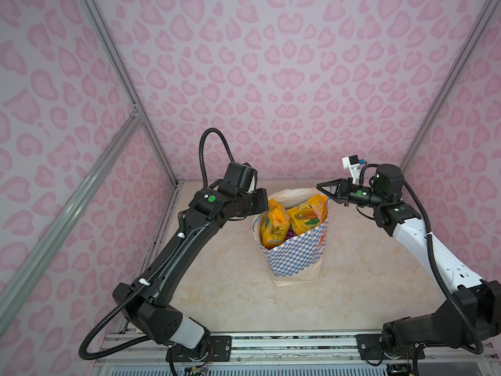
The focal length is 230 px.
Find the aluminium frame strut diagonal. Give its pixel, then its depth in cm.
(104, 156), 75.0 cm
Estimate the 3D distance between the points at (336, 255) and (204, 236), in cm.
65.6
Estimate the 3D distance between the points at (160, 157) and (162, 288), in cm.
85.1
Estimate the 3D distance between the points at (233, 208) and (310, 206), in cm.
41.5
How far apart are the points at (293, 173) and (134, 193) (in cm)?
74.1
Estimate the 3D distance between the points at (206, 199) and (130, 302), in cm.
22.1
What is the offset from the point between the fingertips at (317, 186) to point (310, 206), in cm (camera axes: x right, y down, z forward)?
0.1, 6.7, 14.1
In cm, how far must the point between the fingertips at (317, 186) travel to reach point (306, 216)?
15.8
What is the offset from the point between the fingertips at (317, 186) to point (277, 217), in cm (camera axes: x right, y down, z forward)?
-12.3, 9.8, 3.2
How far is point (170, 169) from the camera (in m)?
1.18
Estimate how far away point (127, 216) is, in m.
0.89
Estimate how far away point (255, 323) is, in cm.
80.5
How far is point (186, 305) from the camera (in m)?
0.84
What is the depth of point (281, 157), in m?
1.16
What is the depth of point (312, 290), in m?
0.87
